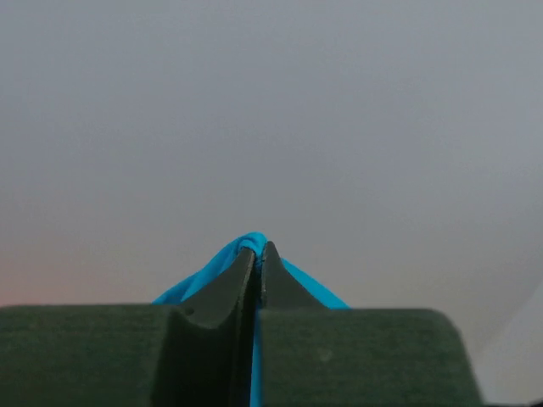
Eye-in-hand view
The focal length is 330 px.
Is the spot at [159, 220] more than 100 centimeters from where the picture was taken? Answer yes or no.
no
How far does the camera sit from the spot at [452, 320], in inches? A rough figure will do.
28 inches
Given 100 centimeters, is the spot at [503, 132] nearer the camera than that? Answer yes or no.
yes
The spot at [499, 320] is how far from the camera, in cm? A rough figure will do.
75 centimeters
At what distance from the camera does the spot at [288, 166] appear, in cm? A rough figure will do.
46 centimeters
